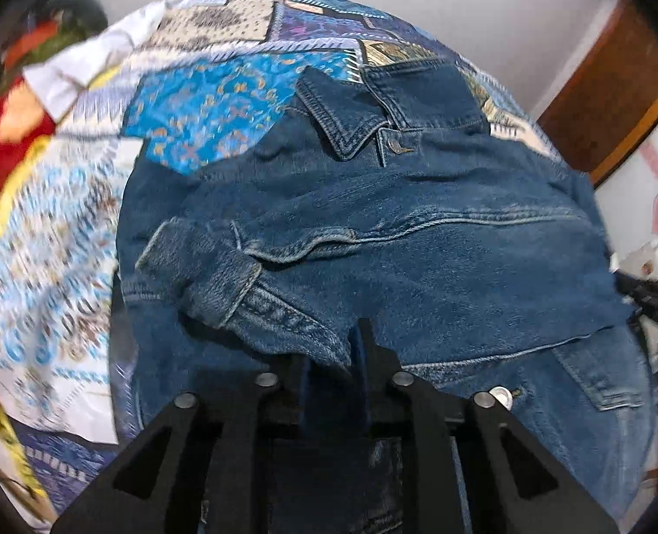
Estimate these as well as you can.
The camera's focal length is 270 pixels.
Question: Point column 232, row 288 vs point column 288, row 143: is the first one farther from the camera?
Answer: no

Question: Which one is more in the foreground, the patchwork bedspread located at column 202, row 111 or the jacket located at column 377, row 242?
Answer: jacket

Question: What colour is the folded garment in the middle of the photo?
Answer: The folded garment is blue.

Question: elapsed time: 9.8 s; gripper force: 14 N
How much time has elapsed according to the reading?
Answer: The elapsed time is 9.8 s.

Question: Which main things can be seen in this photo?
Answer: Denim garment, patchwork cover, black gripper jaws, pale wall, brown wooden surface

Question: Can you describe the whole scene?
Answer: A folded blue denim garment with a collar lies on a colourful patchwork cover. Black gripper jaws reach in from the bottom of the view. A pale wall and a brown wooden surface can be seen in the background.

